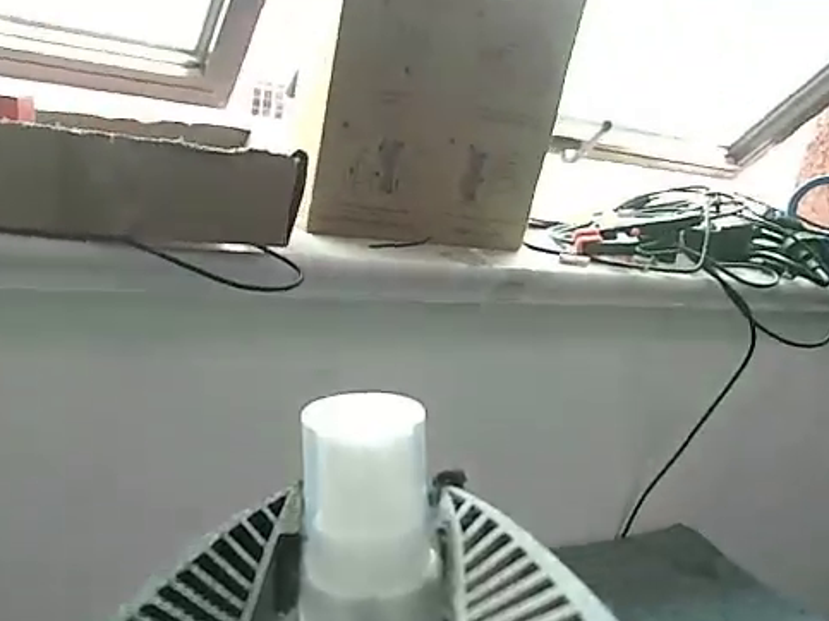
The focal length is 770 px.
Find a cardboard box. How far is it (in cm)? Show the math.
Pixel: (429, 91)
Endpoints: (299, 100), (554, 119)
Size in pixels = √((554 - 299)² + (119 - 100)²) = 256 px
Actual size ≈ 18.2 cm
Distance from the camera = focal length · actual size / size in pixels = 770 · 18.2 / 256 = 54.7 cm
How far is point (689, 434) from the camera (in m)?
0.715
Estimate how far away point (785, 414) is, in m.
0.759
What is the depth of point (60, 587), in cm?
50.1
